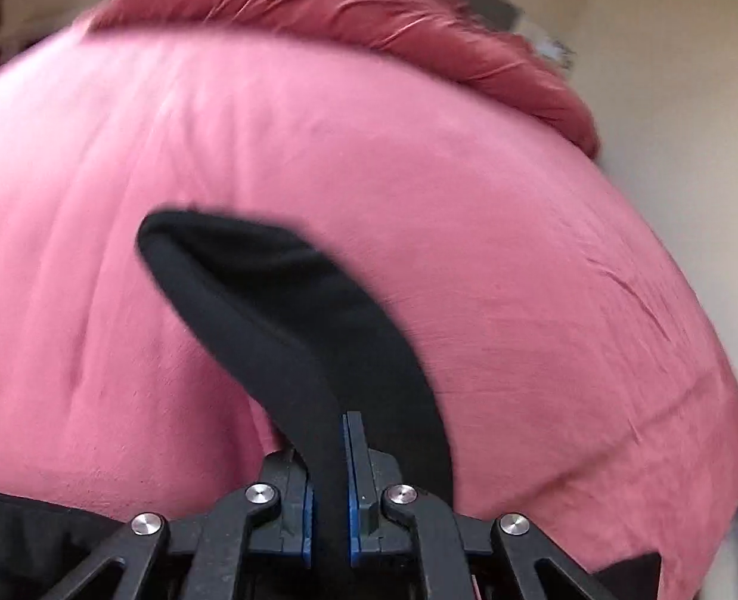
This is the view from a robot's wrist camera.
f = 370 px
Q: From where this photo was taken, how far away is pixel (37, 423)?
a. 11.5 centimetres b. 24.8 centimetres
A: a
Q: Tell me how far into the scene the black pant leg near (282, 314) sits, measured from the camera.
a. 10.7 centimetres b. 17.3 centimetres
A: b
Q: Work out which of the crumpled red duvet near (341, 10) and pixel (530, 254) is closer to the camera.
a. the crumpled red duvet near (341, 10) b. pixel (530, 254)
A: b
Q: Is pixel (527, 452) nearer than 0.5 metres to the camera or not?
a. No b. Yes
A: b
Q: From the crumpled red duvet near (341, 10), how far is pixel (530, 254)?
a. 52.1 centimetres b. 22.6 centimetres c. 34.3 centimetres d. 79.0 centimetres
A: d
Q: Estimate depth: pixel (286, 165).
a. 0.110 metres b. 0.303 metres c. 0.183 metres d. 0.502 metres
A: b
